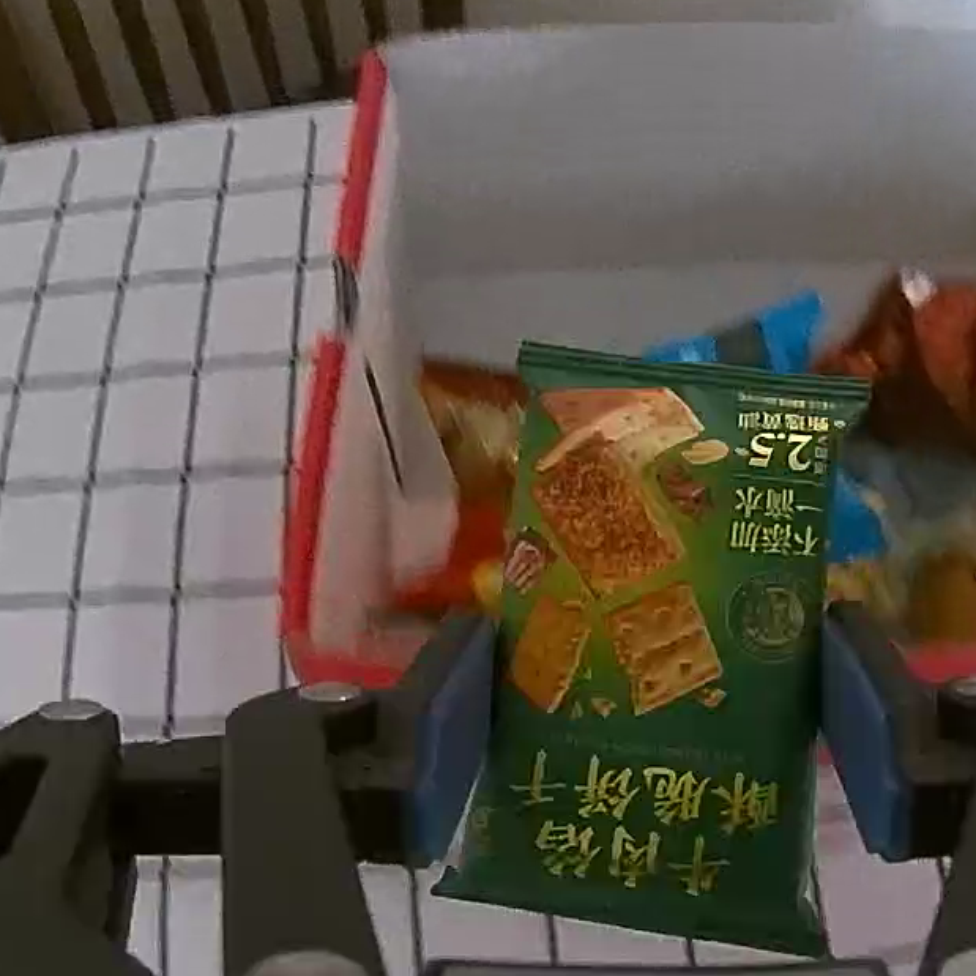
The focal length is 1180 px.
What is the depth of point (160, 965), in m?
0.28
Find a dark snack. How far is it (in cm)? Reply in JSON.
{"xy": [968, 365], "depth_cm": 33.9}
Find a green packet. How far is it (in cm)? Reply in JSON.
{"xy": [645, 792], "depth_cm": 14.1}
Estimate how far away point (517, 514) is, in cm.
15.6
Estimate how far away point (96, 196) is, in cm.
46.9
